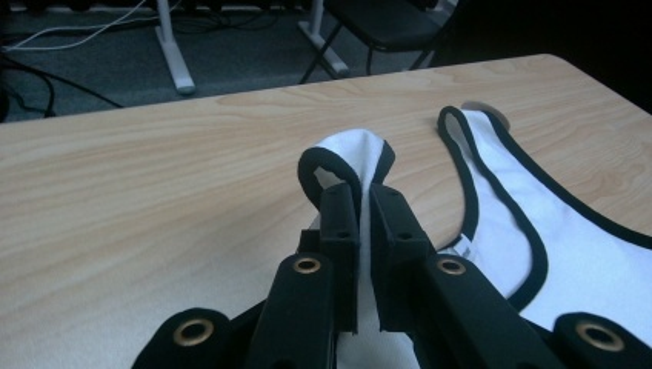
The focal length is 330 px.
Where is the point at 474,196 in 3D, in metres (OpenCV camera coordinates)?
(0.108, 0.008, 0.242)

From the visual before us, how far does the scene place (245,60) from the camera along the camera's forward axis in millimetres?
1584

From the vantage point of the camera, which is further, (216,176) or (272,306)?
(216,176)

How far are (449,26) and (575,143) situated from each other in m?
0.906

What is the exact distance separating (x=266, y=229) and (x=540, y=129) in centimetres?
29.1

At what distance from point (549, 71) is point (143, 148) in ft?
1.547

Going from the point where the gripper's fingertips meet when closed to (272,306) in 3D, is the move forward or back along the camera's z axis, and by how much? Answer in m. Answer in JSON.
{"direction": "back", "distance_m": 0.058}

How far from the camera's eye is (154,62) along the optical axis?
4.717 feet

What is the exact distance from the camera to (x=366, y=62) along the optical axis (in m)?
1.757

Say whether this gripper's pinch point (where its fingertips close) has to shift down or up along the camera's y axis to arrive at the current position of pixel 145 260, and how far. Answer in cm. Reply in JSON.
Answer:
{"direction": "down", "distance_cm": 3.0}

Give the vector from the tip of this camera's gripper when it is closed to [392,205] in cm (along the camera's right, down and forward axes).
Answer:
(0.8, -0.2, -2.4)

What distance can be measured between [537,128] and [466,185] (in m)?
0.142

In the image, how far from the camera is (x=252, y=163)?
0.730 ft

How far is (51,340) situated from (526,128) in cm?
37.9

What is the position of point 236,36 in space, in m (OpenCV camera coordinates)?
(-0.464, -0.767, 1.711)

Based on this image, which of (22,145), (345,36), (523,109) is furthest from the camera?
(345,36)

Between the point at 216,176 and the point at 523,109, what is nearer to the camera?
the point at 216,176

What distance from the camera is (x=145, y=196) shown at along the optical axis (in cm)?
19.0

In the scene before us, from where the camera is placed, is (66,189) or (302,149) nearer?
(66,189)

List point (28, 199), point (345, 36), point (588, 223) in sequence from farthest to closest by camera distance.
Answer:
1. point (345, 36)
2. point (588, 223)
3. point (28, 199)

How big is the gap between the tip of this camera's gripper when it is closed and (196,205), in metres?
0.116

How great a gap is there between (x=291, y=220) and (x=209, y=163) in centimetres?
6.6

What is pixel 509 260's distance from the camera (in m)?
0.209

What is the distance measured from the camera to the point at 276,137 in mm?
243

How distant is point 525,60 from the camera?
43.4 cm

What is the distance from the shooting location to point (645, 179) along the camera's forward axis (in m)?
0.307

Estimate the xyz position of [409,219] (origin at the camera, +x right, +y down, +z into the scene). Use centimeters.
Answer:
(2.1, 0.8, 8.2)
